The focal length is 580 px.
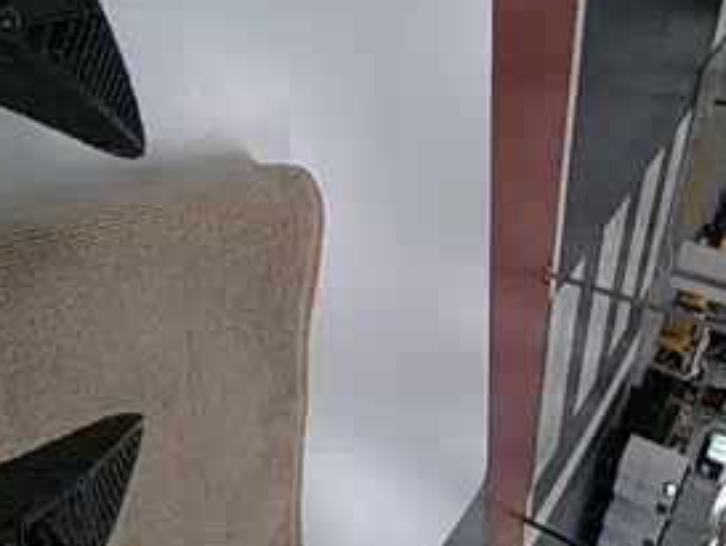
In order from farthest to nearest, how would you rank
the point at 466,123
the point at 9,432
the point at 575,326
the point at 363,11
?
1. the point at 575,326
2. the point at 466,123
3. the point at 363,11
4. the point at 9,432

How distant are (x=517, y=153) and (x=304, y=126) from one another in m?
2.458

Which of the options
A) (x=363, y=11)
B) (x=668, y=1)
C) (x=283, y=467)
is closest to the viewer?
(x=363, y=11)

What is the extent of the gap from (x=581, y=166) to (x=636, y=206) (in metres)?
1.715

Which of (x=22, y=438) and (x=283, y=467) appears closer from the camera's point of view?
(x=22, y=438)

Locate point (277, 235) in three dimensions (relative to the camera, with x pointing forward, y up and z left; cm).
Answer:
(33.1, 2.1, 4.9)

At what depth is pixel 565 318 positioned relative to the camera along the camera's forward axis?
13.219 feet

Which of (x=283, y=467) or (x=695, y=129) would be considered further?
(x=695, y=129)

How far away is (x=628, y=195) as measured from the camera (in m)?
4.454

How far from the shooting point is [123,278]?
0.260 meters

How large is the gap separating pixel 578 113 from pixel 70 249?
3208 mm

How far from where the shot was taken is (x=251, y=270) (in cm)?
32.4

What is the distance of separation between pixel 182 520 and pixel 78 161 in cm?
22.2

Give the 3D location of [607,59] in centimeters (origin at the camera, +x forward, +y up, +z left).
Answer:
(319.3, 118.0, -135.6)

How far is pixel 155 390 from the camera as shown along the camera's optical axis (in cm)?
29.5

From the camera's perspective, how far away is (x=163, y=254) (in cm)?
27.4

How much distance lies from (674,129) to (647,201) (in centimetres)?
67.8

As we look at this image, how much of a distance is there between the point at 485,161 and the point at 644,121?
14.198 feet

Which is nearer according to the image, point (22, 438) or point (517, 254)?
point (22, 438)

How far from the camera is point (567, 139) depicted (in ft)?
10.130

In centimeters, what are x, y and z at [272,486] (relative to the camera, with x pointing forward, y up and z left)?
(40.3, -15.0, 6.4)

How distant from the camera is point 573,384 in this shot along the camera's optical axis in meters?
4.852

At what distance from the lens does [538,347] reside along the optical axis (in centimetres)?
380.5
